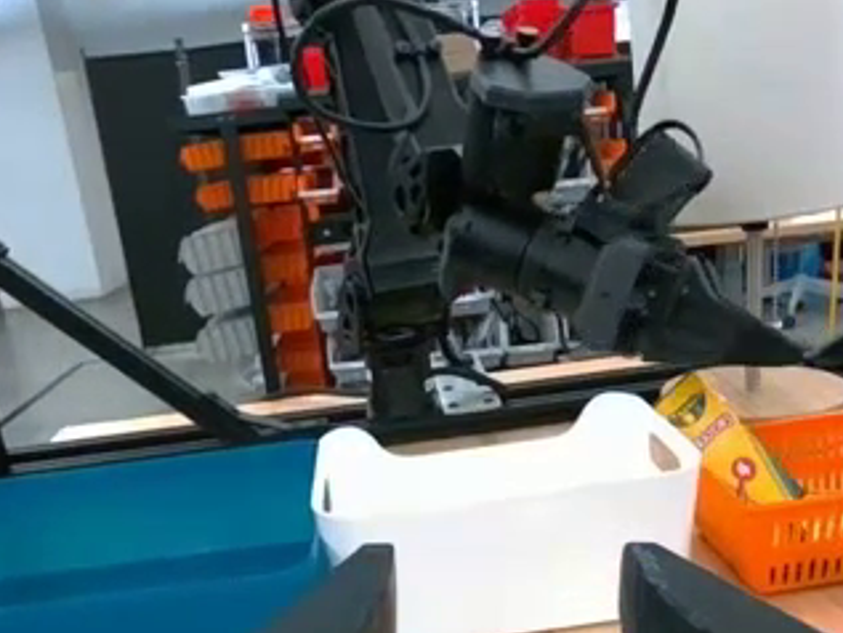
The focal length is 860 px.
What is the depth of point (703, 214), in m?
0.57
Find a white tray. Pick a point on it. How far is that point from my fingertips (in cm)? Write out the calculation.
Where the fingertips would meet: pixel (509, 574), depth ≈ 10.9 cm
White tray: pixel (511, 519), depth ≈ 41.1 cm
Forward = object depth − fingertip depth = 41.1 − 10.9 = 30.2 cm
Right of the fingertips ≈ 3.1 cm
Down from the fingertips ≈ 2.6 cm
Straight-line distance = √(forward² + right² + down²) = √(30.2² + 3.1² + 2.6²) = 30.5 cm
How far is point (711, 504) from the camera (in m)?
0.47
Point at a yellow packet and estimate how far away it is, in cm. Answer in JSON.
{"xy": [695, 408], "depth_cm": 50.8}
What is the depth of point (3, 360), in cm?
405.7
